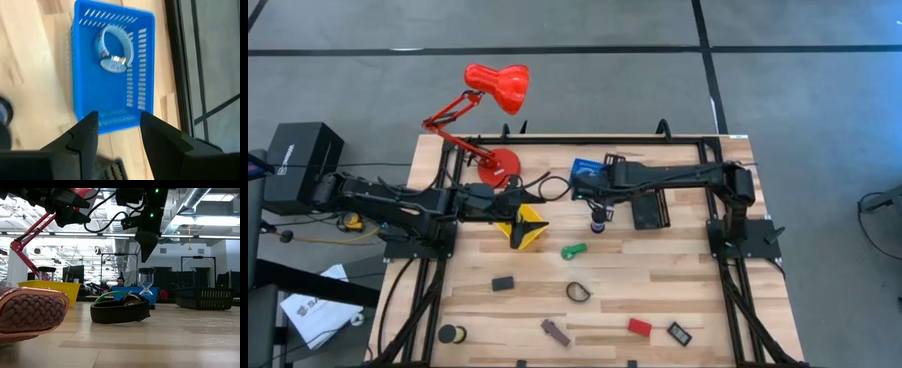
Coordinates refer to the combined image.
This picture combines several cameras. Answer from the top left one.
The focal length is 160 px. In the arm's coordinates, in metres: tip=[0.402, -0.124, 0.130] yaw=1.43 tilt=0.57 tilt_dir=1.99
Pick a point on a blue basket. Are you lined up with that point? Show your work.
Blue basket: pixel (99, 94)
Going straight down, the gripper lands at: (77, 102)
Error right in the picture ≈ 0.052 m
Error up in the picture ≈ 0.002 m
Picture right, in the arm's axes = (cos(yaw), sin(yaw)) = (cos(1.43), sin(1.43)) = (0.140, 0.990)
Picture up, in the arm's axes = (-sin(yaw), cos(yaw)) = (-0.990, 0.140)
Move = error right × picture right + error up × picture up = 0.052 × (0.140, 0.990) + 0.002 × (-0.990, 0.140) = (0.005, 0.052) m
Target = tip + move = (0.402, -0.124) + (0.005, 0.052) = (0.407, -0.072) m
Distance to move = √(0.005² + 0.052²) = 0.052 m
Lined up (within 0.02 m)? 0.052 ≥ 0.02, so no
